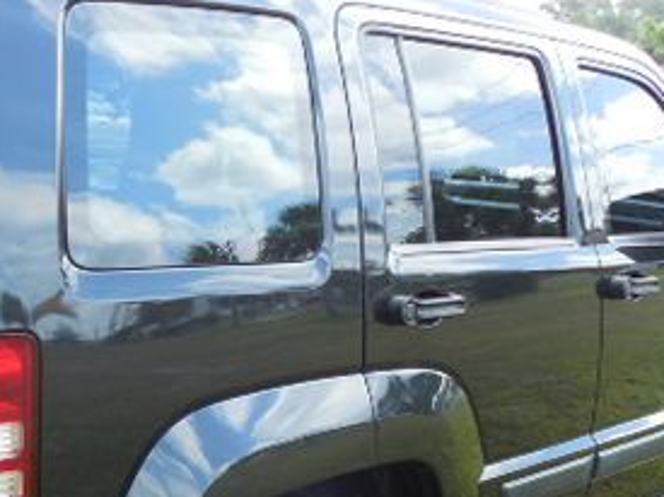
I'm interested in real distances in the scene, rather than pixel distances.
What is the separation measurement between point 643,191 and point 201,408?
73.5 inches

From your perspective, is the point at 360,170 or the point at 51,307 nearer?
the point at 51,307

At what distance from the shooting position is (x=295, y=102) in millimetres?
2364

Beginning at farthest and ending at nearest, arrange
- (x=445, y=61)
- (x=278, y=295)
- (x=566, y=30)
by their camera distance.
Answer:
1. (x=566, y=30)
2. (x=445, y=61)
3. (x=278, y=295)

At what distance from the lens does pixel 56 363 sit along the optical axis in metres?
1.83

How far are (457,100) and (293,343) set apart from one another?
0.88 metres

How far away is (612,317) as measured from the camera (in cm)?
315

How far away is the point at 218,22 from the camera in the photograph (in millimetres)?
2251

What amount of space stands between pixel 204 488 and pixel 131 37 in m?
0.82

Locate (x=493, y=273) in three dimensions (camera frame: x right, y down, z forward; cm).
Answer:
(37, 6, 273)

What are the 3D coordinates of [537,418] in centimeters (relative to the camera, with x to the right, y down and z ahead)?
(51, 43, 292)

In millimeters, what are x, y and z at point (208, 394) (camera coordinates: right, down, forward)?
(-223, 265, 2060)

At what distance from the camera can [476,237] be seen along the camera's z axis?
276 cm

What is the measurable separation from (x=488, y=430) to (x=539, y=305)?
1.12 ft

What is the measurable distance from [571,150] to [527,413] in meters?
0.73

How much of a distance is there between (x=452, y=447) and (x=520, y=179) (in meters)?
0.75

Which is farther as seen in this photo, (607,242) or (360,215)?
(607,242)

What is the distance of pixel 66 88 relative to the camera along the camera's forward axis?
76.3 inches

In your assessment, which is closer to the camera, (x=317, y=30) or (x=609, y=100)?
(x=317, y=30)

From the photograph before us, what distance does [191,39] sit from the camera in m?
2.19

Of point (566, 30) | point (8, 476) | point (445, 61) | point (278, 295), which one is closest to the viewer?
point (8, 476)

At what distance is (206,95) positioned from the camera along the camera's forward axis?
2.19 m

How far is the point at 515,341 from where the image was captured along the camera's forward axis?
279cm
